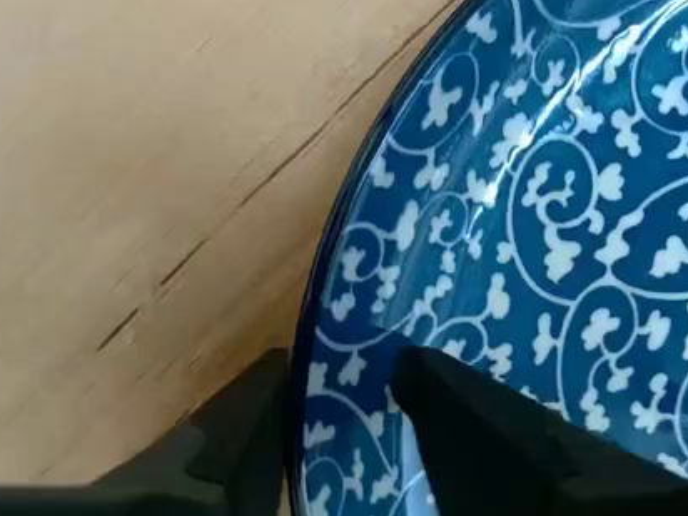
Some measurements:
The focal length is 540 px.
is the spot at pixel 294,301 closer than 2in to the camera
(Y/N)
N
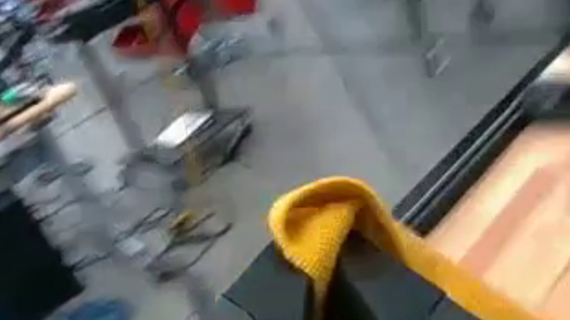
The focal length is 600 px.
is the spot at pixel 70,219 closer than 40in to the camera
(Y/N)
N
